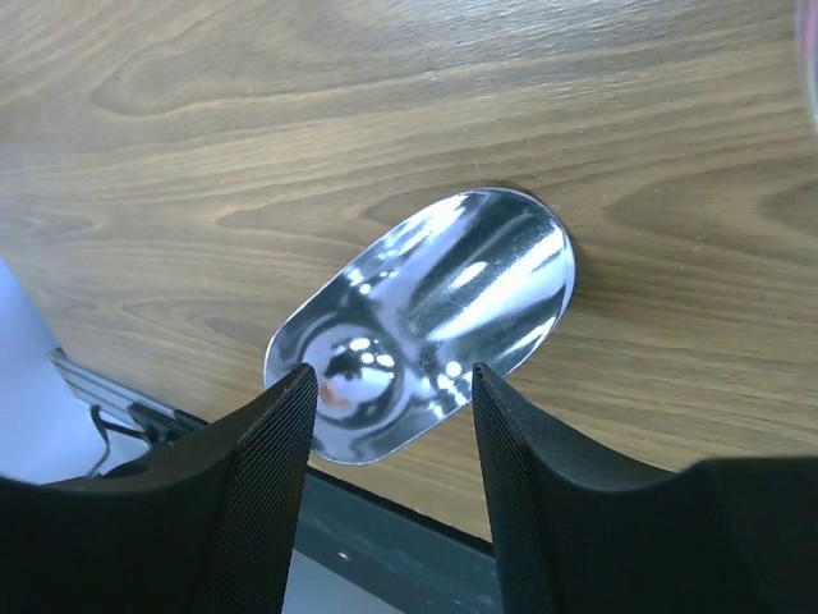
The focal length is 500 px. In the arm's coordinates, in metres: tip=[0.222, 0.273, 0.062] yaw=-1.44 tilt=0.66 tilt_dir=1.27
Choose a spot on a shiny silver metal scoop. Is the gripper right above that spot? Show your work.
Shiny silver metal scoop: at (464, 287)
Going straight down, the gripper lands at: (421, 347)
Gap right in the picture ≈ 0.007 m
Gap up in the picture ≈ 0.017 m
Picture right, in the arm's axes = (cos(yaw), sin(yaw)) = (cos(-1.44), sin(-1.44)) = (0.130, -0.991)
Picture up, in the arm's axes = (-sin(yaw), cos(yaw)) = (0.991, 0.130)
Move = gap right · picture right + gap up · picture up = 0.007 · (0.130, -0.991) + 0.017 · (0.991, 0.130) = (0.018, -0.005) m
New position = tip + move = (0.222, 0.273) + (0.018, -0.005) = (0.240, 0.268) m
Distance to move = √(0.018² + (-0.005)²) = 0.019 m
Lined up (within 0.02 m)? 0.019 < 0.02, so yes
